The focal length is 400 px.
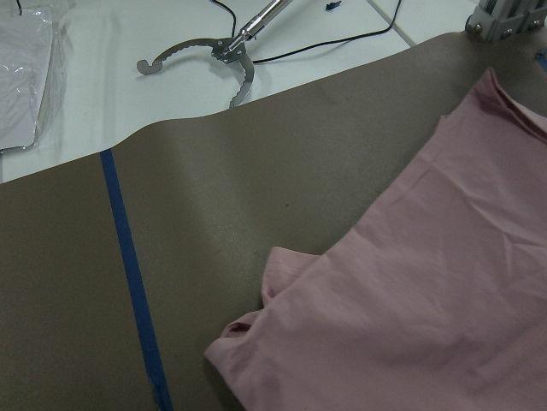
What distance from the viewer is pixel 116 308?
26.6 centimetres

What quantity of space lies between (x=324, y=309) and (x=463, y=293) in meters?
0.090

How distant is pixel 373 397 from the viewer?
228 millimetres

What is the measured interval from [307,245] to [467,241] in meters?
0.110

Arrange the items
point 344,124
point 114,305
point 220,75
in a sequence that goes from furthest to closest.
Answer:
1. point 220,75
2. point 344,124
3. point 114,305

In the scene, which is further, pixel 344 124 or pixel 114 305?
pixel 344 124

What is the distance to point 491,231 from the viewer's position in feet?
0.912

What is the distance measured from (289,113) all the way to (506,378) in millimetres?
251

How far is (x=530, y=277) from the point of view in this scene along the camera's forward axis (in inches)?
10.19

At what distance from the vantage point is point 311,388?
0.233 meters

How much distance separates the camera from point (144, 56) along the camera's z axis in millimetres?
575

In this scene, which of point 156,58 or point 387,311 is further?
point 156,58

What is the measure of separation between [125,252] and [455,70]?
1.075ft

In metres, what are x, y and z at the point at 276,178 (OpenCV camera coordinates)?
(0.002, -0.023, 0.315)

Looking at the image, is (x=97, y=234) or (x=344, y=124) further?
(x=344, y=124)

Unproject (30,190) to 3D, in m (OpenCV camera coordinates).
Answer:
(-0.198, -0.014, 0.323)

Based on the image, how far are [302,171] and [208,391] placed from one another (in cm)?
17.2

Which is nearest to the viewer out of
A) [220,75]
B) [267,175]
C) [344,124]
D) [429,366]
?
[429,366]

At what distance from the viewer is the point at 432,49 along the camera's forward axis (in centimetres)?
38.3

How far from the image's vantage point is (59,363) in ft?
0.817

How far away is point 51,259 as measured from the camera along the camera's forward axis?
288 millimetres

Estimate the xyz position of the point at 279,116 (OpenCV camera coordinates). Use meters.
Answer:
(0.005, -0.081, 0.351)

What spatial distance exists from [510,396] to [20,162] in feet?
1.750
